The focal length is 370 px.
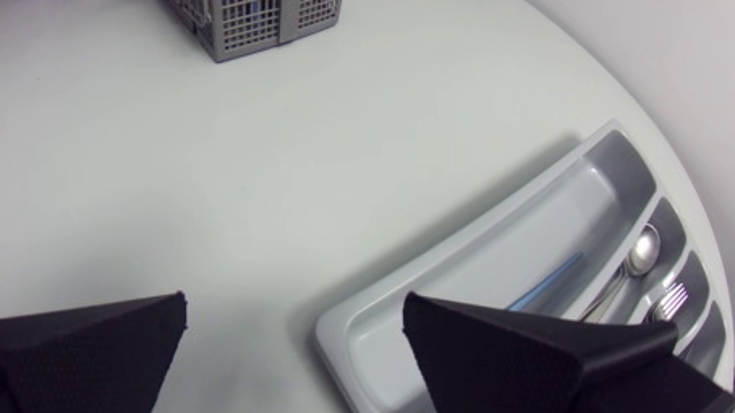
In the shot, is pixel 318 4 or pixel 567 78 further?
pixel 567 78

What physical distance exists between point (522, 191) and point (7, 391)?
0.26 m

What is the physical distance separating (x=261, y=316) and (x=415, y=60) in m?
0.29

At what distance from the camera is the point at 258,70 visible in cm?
30.8

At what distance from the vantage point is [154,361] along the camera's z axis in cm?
7.1

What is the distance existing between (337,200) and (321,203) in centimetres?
1.2

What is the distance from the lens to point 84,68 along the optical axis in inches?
10.63

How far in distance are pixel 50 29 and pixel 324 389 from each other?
0.50m

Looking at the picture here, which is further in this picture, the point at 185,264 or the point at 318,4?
the point at 318,4

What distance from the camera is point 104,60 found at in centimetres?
28.0

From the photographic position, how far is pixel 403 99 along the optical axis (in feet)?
1.07

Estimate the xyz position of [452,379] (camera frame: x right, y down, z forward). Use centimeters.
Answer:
(2.2, 4.1, 8.0)

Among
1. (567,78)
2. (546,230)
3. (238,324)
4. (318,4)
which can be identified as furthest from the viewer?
(567,78)

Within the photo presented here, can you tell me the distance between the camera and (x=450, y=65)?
0.37 meters

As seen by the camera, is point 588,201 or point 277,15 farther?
point 588,201

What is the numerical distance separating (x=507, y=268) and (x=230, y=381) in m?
0.21

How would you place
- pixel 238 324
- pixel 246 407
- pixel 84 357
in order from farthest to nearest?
1. pixel 238 324
2. pixel 246 407
3. pixel 84 357

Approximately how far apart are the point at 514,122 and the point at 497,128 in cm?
2.9

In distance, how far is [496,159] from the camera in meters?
0.32

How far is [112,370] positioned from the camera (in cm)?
5.3

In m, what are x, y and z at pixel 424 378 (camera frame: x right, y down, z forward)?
(0.017, 0.047, 0.093)

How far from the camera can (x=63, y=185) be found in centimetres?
21.0

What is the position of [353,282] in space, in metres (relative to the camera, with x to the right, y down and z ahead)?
(-0.008, 0.048, 0.232)
